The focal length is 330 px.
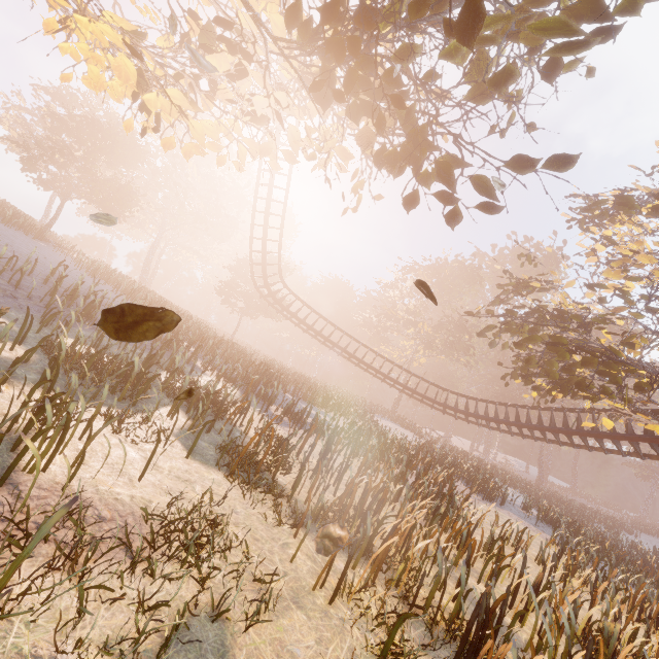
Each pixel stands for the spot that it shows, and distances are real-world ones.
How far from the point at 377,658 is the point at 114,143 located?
36145mm

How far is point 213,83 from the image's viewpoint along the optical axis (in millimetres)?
7074

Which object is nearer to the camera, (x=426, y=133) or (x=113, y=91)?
(x=426, y=133)

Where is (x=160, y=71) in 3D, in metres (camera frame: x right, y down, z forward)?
(-3.48, -5.29, 6.76)

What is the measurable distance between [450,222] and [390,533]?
541 centimetres

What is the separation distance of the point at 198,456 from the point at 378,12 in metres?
7.55

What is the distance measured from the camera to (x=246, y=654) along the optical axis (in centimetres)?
331

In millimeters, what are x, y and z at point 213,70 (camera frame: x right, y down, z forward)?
(-1311, -2930, 3729)

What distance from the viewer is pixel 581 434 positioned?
1794 centimetres

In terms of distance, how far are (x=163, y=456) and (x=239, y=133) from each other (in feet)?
25.9

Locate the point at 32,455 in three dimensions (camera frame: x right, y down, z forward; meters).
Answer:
(-3.64, 1.55, 4.04)

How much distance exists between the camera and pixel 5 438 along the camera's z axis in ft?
14.4

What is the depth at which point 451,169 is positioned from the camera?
4766 millimetres

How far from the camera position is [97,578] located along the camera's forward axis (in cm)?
326

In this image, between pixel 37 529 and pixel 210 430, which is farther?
pixel 210 430

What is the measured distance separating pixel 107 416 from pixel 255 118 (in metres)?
7.04

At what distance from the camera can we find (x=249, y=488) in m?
6.20

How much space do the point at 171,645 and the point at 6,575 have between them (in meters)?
1.59

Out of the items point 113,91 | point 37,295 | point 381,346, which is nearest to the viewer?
point 113,91

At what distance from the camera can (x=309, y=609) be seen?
4348 mm

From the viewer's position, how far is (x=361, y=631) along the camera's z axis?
14.5ft

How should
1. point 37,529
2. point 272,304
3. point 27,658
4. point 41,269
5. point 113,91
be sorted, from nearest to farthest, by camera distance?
point 27,658 → point 37,529 → point 113,91 → point 41,269 → point 272,304
